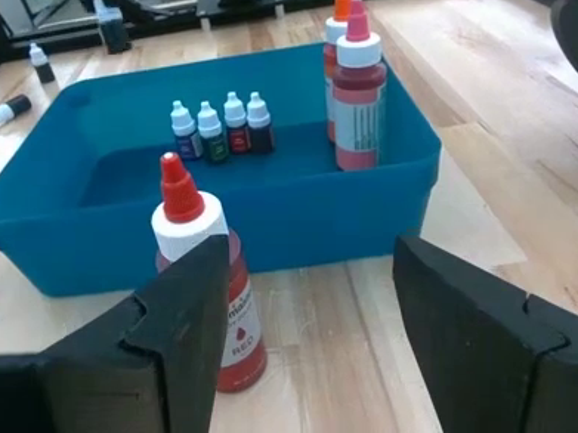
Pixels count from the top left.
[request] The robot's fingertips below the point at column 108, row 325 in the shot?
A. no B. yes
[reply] A
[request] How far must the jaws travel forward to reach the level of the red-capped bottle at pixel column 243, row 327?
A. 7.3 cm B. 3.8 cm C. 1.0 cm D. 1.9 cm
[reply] A
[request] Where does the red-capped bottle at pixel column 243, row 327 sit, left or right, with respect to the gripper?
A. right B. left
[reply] B
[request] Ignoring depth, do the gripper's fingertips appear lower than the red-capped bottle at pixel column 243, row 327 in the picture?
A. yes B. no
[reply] B
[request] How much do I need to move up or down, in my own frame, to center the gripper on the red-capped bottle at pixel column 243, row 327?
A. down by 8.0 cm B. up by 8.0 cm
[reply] A
